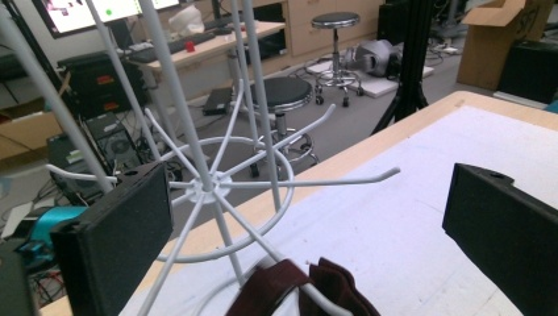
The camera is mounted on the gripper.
**Question:** What distance separates the point at (275, 73) from the camera? Give it in m.
**Answer:** ~2.87m

**Question:** camera to the point at (361, 279) distance pls
Give it in m.
**Answer:** ~0.33m

**Question:** From this vantage point, how far off is the point at (229, 84)? Give it in m.
**Answer:** ~2.52m

**Question:** For this image, is the camera closer to the point at (402, 253) or not, when compared with the point at (324, 40)? Yes or no?
**Answer:** yes

**Question:** What depth would a depth sensor at the camera report for the point at (84, 113)? Give it in m.
**Answer:** ~2.34m

**Question:** I want to know how far the point at (304, 116) is from the camera. Give it in m.
**Answer:** ~2.06m

